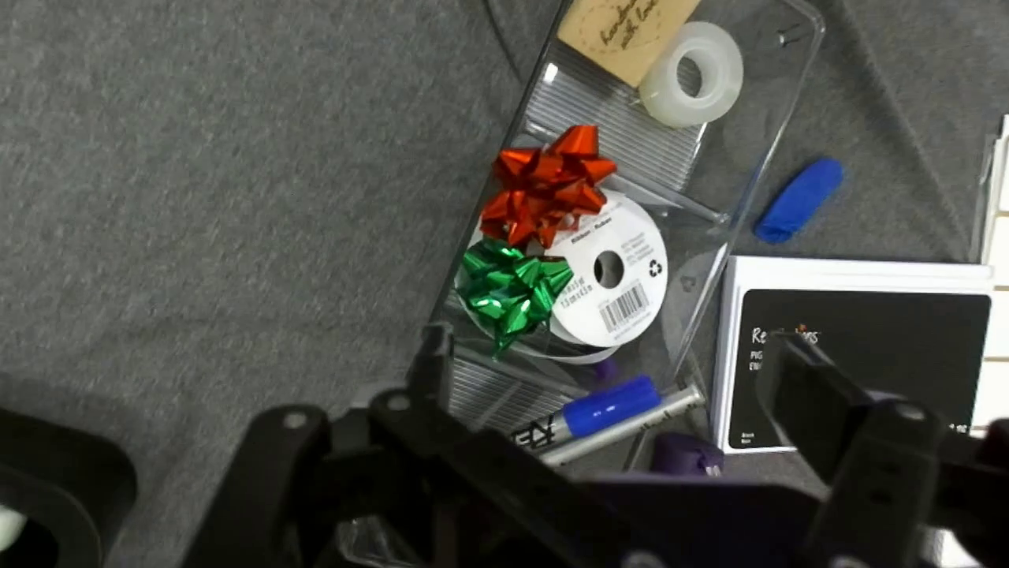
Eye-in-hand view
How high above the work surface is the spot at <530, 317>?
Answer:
5.5 cm.
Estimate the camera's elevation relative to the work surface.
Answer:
31.4 cm.
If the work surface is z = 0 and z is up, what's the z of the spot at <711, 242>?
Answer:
2.1 cm.
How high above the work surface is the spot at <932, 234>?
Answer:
0.0 cm.
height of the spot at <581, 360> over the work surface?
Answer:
2.6 cm.
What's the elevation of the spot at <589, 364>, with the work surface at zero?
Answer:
1.9 cm.
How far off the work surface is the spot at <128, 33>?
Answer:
0.0 cm.
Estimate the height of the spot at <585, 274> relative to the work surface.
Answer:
3.8 cm.
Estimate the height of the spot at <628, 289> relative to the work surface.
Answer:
3.3 cm.
